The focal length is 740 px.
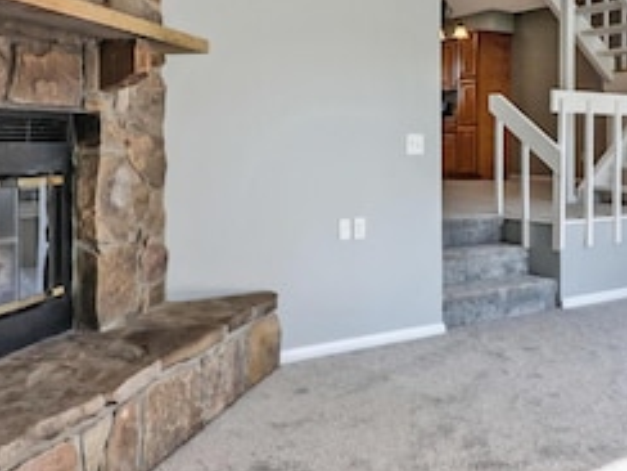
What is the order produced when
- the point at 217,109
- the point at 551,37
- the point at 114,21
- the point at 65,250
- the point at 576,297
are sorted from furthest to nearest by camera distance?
the point at 551,37 > the point at 576,297 > the point at 217,109 > the point at 65,250 > the point at 114,21

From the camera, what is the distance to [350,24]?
388 cm

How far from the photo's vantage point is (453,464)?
104 inches

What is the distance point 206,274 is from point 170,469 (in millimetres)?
1106

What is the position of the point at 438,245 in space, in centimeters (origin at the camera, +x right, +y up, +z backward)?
(75, -5, -430)

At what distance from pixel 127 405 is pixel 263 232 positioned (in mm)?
1377

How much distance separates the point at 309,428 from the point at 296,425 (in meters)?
0.06

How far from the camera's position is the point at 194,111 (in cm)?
353

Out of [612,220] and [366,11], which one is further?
[612,220]

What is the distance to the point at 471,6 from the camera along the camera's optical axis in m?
7.93

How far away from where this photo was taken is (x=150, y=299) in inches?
135

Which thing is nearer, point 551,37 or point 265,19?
point 265,19

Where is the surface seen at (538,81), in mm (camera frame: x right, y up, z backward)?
(2692, 1835, -8369)

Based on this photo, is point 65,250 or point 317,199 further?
point 317,199

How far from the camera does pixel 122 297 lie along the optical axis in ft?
10.4

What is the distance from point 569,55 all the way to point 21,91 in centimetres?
433

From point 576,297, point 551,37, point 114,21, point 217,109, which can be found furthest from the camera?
point 551,37

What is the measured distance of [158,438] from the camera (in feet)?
9.05

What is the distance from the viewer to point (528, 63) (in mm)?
8468

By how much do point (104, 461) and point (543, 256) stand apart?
3289 mm

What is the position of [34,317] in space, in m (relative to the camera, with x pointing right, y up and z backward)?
(-0.95, -0.27, -2.86)

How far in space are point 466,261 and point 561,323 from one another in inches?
28.5

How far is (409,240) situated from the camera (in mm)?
4195
